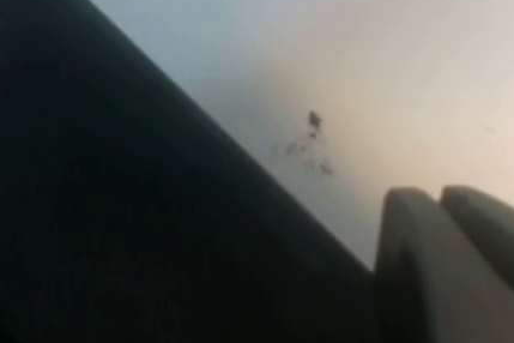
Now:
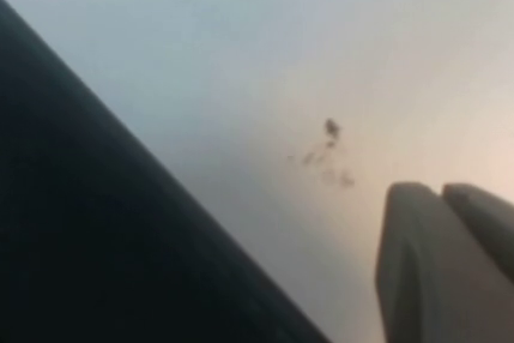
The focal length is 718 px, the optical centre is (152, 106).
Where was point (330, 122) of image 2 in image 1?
[312, 114]
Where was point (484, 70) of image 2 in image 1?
[460, 66]
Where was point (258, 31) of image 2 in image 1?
[245, 24]
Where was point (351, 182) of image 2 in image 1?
[330, 171]
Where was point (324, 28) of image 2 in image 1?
[309, 22]
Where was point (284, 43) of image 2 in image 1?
[271, 36]
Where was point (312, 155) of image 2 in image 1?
[294, 145]
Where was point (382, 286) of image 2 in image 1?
on the gripper
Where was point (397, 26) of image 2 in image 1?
[379, 23]
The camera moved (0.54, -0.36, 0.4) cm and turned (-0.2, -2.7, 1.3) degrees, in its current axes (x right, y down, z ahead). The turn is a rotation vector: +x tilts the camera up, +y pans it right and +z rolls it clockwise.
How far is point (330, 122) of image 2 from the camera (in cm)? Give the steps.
Match in image 1: (312, 114)
Lens distortion: small
With the camera's turn undone = (312, 114) rotated by (0.2, 2.7, -1.3) degrees = (348, 108)
Disparity in x = 348 - 330 = 18 px
Pixels from centre = 348 - 152 = 196 px
Depth = (focal length * move right - pixels from centre * move ahead) / disparity = (718 * 0.54 - 196 * 0.4) / 18 = (387.72 - 78.4) / 18 = 309.32 / 18 = 17.2 cm
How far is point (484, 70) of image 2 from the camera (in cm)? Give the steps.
Match in image 1: (460, 66)
Lens distortion: small
With the camera's turn undone = (460, 66) rotated by (0.2, 2.7, -1.3) degrees = (500, 55)
Disparity in x = 500 - 484 = 16 px
Pixels from centre = 500 - 152 = 348 px
Depth = (focal length * move right - pixels from centre * move ahead) / disparity = (718 * 0.54 - 348 * 0.4) / 16 = (387.72 - 139.2) / 16 = 248.52 / 16 = 15.5 cm
